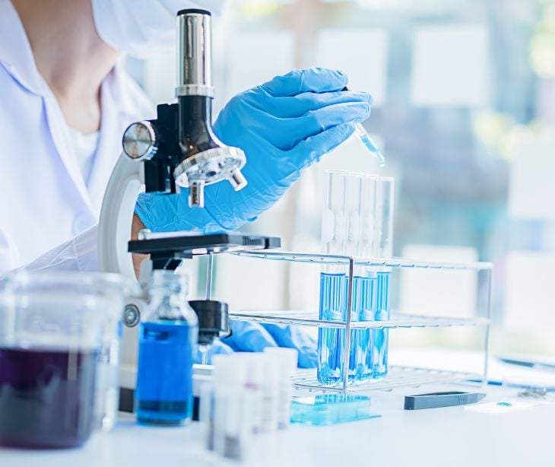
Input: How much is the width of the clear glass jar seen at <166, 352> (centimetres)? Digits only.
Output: 3.1
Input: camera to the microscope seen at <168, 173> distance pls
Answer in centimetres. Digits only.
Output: 75.2
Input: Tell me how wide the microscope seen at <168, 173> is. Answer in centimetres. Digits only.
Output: 10.5
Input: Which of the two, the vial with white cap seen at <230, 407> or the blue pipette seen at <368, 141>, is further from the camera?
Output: blue pipette
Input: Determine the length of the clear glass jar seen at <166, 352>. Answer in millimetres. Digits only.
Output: 85
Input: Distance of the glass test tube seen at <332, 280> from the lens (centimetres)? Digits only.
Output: 87.2
